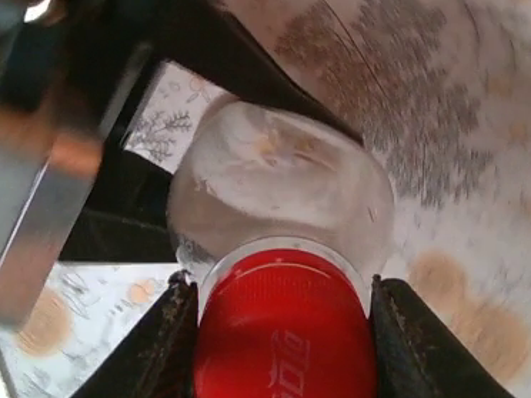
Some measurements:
With the shorter bottle located at (279,211) as the fixed target, is the red cap located at (286,358) moved down or up in the image?
up
Is the red cap located at (286,358) positioned nearer to the camera than the shorter bottle located at (279,211), or farther away from it? Answer with closer or farther.
closer
